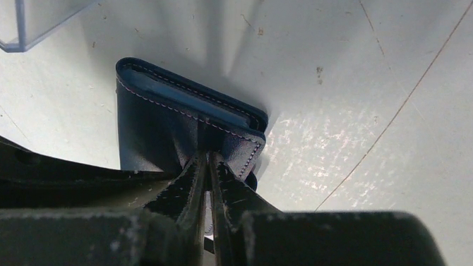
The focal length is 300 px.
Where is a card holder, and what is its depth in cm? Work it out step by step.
Location: (169, 121)
Edges: (117, 112), (267, 125)
Apparent size = sqrt((267 - 117)^2 + (125 - 112)^2) = 151 px
Real size ≈ 7.5 cm
Distance from the camera = focal length * real size / apparent size = 300 * 7.5 / 151 = 14.9 cm
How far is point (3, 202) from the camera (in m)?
0.102
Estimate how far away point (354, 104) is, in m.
0.113
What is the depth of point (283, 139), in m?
0.140
